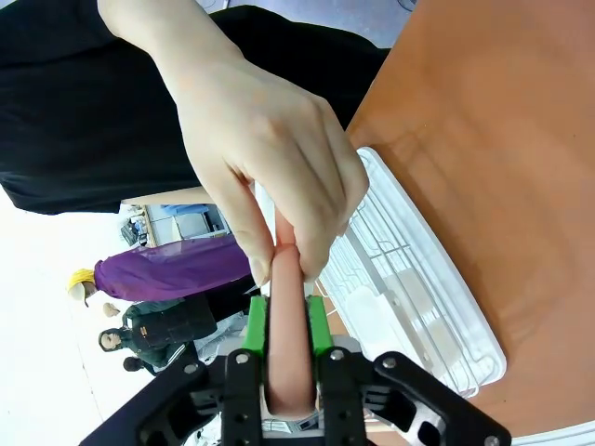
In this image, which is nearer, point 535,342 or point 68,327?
point 535,342

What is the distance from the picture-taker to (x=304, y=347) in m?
0.12

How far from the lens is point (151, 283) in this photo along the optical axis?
2.04 meters

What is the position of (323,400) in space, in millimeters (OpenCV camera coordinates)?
(7, 52, 94)

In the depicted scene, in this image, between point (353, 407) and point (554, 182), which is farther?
point (554, 182)

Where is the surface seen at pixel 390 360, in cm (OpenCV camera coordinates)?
(3.1, 4.4, 10.6)

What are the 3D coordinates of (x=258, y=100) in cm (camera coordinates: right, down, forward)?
(-2.2, -7.2, 18.1)

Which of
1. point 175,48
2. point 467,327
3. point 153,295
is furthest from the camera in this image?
point 153,295

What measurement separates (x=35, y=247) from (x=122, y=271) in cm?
271.0

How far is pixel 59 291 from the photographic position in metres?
3.58

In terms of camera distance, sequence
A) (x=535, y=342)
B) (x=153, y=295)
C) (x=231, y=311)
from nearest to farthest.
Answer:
(x=535, y=342)
(x=153, y=295)
(x=231, y=311)

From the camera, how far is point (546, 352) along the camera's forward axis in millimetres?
332

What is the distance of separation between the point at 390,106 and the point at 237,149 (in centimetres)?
36.0

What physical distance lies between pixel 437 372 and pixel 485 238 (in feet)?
0.59

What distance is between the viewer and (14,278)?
3231 millimetres

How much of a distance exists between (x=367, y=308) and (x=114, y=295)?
2.20 metres

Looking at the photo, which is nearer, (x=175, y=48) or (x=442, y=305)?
(x=175, y=48)

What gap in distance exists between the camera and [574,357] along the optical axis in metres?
0.29

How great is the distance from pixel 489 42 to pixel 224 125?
33.5cm

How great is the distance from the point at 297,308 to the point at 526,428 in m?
0.49

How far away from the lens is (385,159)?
503 mm

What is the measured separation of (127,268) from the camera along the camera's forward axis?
205.7 centimetres

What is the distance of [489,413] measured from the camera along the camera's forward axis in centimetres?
42.6
